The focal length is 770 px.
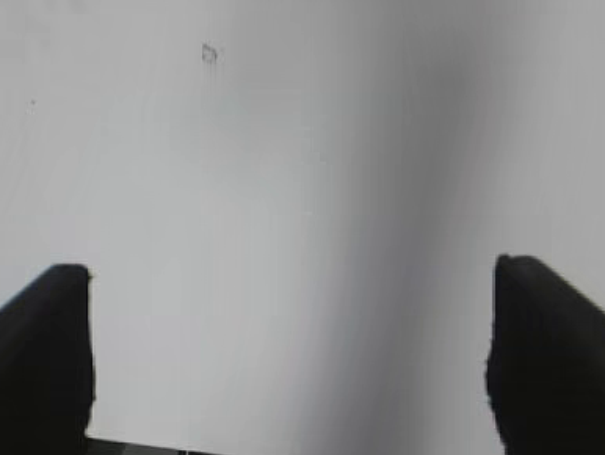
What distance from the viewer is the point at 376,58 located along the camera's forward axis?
0.337m

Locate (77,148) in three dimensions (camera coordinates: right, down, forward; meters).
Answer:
(-0.099, -0.035, 0.338)

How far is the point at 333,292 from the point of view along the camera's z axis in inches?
13.98

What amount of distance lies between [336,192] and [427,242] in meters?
0.048

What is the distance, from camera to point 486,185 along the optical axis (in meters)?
0.349

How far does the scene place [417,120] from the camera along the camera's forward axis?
1.123 ft

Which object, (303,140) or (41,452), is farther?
(303,140)

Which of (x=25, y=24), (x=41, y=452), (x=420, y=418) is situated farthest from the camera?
(x=420, y=418)

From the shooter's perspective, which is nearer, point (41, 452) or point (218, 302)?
point (41, 452)

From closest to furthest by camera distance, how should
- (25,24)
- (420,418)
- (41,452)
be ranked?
(41,452) → (25,24) → (420,418)

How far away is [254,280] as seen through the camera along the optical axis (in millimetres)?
353

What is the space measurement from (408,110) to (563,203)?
8.3 centimetres

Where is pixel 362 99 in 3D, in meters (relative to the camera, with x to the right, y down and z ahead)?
(0.027, -0.057, 0.340)

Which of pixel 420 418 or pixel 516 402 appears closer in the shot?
pixel 516 402

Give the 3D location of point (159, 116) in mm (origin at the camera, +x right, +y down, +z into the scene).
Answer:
(-63, -49, 337)

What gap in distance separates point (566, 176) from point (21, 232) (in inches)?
9.68

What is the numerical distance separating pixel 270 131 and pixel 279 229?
45 millimetres

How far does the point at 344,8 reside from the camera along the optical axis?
13.08 inches

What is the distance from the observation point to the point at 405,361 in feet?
1.189

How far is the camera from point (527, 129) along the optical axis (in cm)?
34.5

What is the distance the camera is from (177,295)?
35.2cm

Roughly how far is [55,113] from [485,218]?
0.197 metres

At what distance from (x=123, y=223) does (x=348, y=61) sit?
0.124m
